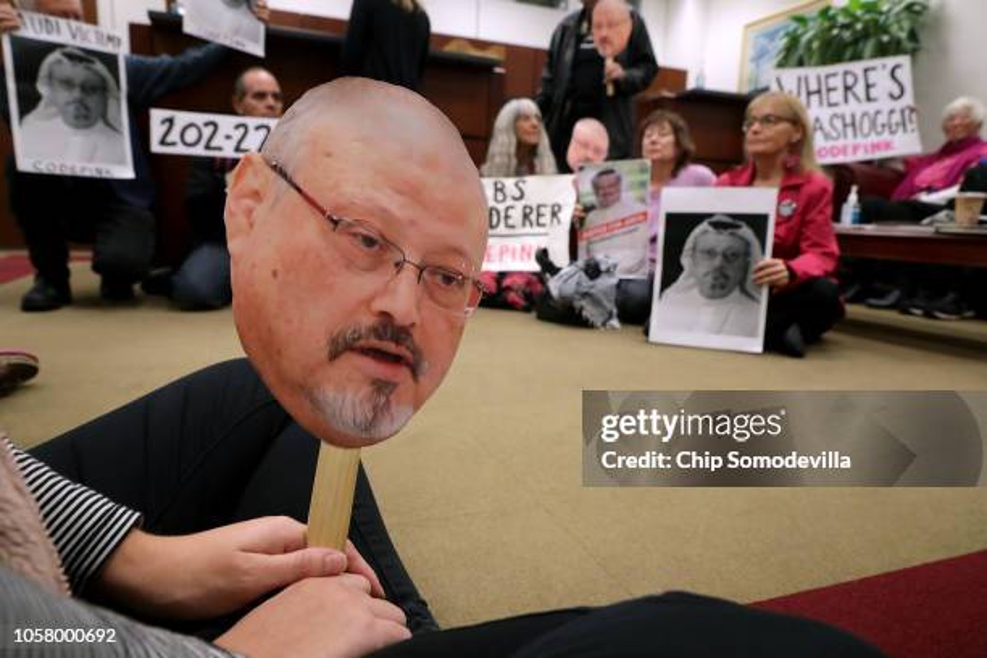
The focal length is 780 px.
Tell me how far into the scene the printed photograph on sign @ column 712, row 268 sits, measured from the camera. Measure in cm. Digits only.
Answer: 233.2
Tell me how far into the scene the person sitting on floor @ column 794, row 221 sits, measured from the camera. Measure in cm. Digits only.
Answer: 235.3
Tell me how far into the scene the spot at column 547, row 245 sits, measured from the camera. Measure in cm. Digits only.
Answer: 280.7
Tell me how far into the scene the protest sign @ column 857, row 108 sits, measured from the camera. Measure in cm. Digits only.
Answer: 301.3
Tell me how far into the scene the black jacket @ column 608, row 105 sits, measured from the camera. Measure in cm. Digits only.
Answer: 286.4
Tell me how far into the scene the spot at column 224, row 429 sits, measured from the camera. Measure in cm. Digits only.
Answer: 96.8
